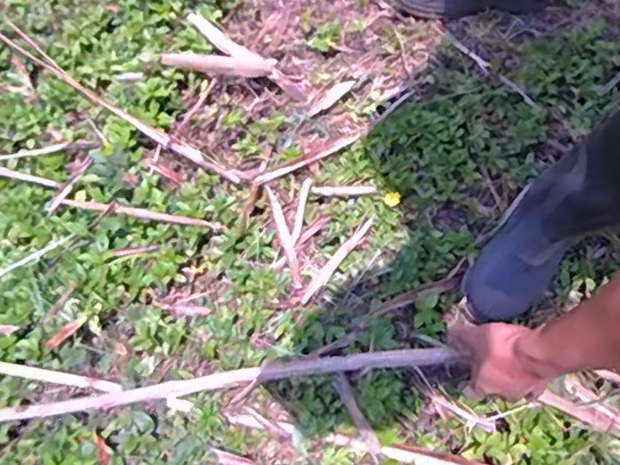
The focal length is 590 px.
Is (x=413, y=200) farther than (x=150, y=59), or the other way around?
(x=150, y=59)

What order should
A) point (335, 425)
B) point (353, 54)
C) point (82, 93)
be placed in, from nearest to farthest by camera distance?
point (335, 425), point (353, 54), point (82, 93)

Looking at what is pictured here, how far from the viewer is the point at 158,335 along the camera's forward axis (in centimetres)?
75.0

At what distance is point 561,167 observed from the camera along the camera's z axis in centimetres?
75.5

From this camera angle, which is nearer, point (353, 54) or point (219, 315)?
point (219, 315)

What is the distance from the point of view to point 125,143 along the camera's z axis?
94.9cm

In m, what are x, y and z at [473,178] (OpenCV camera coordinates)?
(0.236, -0.078, 0.855)

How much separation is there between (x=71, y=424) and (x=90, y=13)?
0.78m

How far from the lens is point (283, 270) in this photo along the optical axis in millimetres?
762

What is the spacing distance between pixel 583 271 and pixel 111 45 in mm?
893

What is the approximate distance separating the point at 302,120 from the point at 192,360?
0.40 m

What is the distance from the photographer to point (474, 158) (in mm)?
863

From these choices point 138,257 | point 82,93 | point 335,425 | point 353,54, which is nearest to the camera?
point 335,425

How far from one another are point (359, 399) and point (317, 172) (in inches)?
13.00

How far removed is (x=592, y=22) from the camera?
1.00 meters

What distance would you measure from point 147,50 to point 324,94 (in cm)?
34.8

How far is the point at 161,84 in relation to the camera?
3.236ft

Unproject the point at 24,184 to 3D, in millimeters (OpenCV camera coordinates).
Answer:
(-469, -79, 994)

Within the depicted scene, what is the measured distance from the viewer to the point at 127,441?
70.9 cm

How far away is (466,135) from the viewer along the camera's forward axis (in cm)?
86.7

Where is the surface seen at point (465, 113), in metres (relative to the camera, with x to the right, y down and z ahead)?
(0.231, -0.176, 0.878)

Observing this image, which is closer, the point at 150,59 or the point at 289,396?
the point at 289,396

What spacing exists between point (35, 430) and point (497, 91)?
0.81 metres
